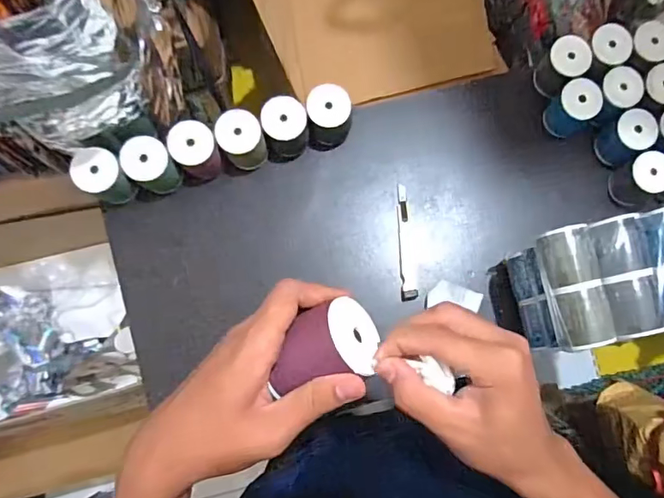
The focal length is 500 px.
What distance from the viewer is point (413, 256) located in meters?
0.672

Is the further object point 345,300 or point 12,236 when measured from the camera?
point 12,236

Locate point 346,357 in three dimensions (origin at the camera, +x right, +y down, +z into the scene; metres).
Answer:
(0.010, 0.067, 0.302)

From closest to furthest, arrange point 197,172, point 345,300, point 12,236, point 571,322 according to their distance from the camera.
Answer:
point 345,300 → point 571,322 → point 197,172 → point 12,236

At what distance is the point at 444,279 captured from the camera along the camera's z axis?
66.5cm

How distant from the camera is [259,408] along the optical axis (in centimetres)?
29.5

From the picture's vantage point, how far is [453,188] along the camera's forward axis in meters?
0.689

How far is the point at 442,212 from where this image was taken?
0.685 metres

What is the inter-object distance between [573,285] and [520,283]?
0.406 feet

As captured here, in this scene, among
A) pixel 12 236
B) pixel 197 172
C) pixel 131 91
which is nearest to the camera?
pixel 131 91

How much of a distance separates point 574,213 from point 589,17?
31.0 cm

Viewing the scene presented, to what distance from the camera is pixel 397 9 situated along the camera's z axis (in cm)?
87.9

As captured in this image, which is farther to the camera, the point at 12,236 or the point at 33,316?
the point at 12,236

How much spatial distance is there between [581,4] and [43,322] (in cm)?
103.1

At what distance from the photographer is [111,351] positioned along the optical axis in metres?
0.866

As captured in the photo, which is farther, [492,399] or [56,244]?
[56,244]

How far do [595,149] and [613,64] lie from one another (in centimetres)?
10.9

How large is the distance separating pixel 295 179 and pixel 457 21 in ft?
1.374

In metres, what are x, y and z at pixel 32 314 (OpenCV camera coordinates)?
(-0.520, 0.118, 0.927)

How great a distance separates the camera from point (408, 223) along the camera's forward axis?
26.82 inches

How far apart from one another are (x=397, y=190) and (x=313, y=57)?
13.28 inches

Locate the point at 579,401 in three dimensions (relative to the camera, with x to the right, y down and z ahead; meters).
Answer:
(0.604, 0.371, 1.124)

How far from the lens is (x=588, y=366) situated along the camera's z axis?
4.311 ft
